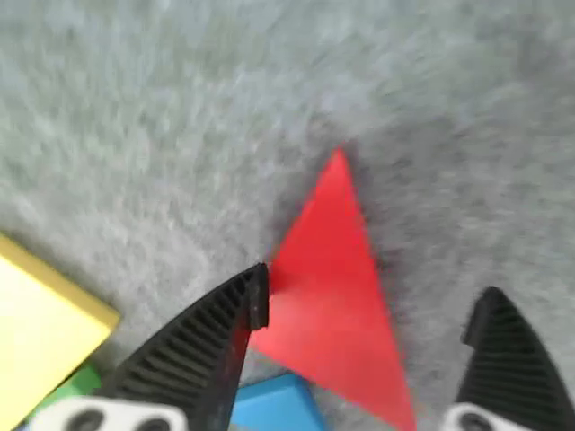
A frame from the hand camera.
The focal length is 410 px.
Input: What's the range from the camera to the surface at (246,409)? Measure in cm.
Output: 14.9
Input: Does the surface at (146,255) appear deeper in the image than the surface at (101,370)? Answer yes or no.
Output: no
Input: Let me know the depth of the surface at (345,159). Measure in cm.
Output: 11.7
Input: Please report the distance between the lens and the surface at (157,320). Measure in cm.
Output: 14.0
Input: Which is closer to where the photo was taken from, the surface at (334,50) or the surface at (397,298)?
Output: surface at (334,50)
